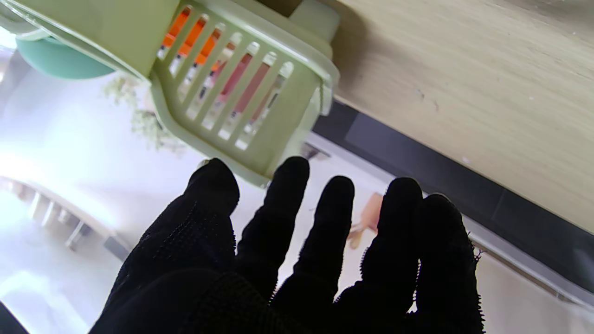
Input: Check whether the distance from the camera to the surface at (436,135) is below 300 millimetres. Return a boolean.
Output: False
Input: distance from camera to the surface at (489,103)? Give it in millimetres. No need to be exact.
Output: That's 257 millimetres.
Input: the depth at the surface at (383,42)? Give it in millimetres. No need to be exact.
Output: It's about 265 millimetres away.
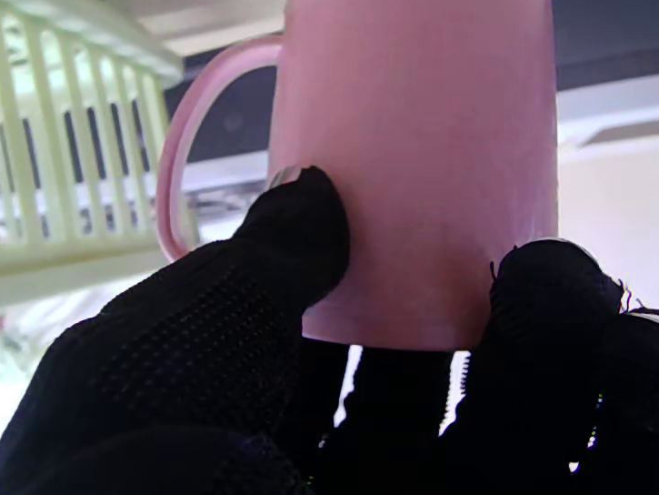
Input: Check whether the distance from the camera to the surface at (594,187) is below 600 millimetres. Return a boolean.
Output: True
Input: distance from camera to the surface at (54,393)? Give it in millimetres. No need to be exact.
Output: That's 63 millimetres.
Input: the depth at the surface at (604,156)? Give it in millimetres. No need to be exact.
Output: It's about 411 millimetres away.
